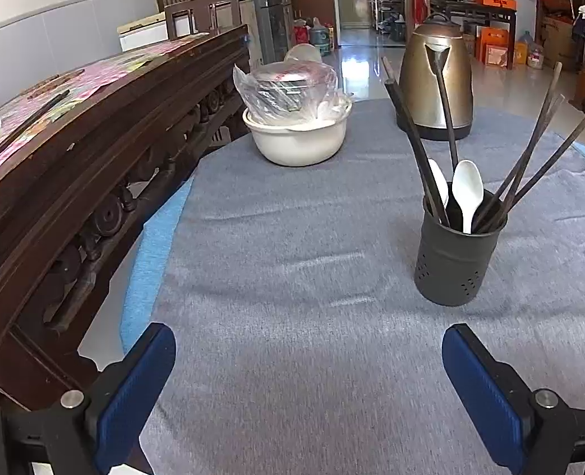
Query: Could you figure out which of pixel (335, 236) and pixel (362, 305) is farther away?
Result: pixel (335, 236)
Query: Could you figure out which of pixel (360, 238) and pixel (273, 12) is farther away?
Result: pixel (273, 12)
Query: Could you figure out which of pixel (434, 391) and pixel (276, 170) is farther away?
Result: pixel (276, 170)
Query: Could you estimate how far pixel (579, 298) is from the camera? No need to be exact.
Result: 11 inches
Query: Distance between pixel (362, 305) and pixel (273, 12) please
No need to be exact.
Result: 119 inches
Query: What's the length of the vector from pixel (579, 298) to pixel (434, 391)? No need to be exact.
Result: 9 inches
